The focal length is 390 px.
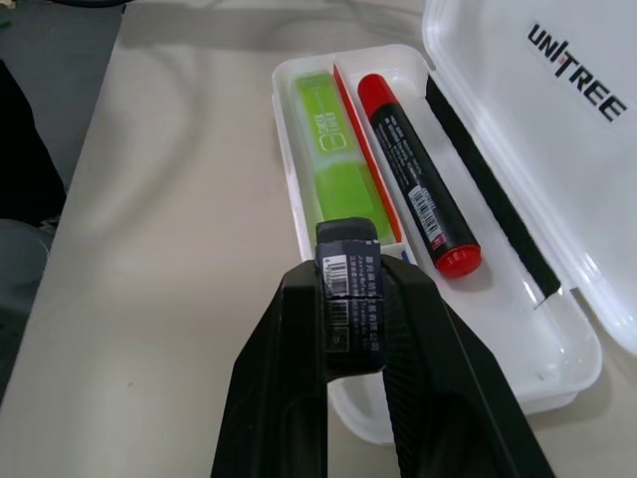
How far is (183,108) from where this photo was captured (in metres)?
0.209

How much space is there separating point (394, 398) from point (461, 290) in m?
0.076

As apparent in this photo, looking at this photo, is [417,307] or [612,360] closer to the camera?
[417,307]

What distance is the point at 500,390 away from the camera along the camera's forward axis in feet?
0.199

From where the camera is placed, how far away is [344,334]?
81 millimetres

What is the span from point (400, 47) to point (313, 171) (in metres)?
0.095

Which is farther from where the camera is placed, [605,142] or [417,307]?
[605,142]

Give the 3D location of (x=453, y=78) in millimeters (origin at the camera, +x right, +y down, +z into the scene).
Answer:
(65, -75, 182)

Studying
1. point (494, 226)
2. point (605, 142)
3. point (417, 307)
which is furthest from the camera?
point (494, 226)

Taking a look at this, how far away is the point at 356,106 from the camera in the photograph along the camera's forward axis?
0.195 m

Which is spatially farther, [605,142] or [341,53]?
[341,53]

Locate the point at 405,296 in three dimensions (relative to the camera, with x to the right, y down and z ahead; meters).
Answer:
(0.017, 0.011, 0.073)

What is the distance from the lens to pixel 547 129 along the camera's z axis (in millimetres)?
134

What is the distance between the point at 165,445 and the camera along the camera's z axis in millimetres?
116

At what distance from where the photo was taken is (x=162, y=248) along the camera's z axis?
0.158m

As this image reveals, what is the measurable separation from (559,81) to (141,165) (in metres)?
0.173

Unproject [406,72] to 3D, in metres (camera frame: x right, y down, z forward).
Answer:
(0.050, -0.089, 0.209)

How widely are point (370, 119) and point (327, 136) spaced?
0.028 metres

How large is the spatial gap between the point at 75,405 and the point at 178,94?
0.162 meters

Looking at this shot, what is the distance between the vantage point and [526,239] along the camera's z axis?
0.140m

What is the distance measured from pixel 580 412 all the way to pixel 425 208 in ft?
0.262

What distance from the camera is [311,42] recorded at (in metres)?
0.240

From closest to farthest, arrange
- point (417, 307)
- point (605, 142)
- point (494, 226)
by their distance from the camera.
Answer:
point (417, 307)
point (605, 142)
point (494, 226)
